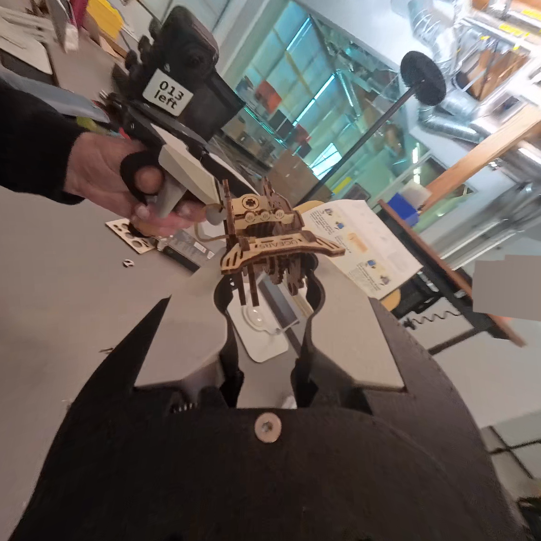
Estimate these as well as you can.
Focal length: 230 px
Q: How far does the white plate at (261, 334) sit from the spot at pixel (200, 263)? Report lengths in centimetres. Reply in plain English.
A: 23.8 cm
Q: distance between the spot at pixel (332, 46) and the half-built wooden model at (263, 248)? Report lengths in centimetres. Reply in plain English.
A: It comes to 613.1 cm.
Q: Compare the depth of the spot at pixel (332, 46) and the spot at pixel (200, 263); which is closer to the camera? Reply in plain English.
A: That's the spot at pixel (200, 263).
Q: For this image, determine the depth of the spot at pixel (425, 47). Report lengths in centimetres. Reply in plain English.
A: Close to 254.3 cm.
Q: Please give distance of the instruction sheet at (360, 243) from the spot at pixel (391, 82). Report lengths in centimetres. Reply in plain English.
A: Straight line: 434.5 cm.
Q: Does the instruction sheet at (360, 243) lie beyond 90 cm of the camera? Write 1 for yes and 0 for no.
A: 0
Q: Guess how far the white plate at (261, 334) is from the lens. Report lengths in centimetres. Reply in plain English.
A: It's about 58.6 cm away.
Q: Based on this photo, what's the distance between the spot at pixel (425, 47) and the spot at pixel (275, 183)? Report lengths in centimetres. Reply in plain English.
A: ~229.4 cm
